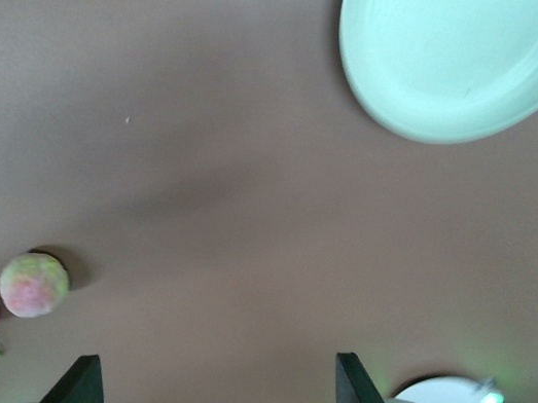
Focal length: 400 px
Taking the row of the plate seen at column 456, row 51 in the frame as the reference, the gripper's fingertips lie below it.
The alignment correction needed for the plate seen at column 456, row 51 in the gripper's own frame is 20.8 centimetres right and 18.7 centimetres up.
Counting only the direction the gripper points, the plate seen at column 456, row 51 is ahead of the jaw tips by 22.3 centimetres.
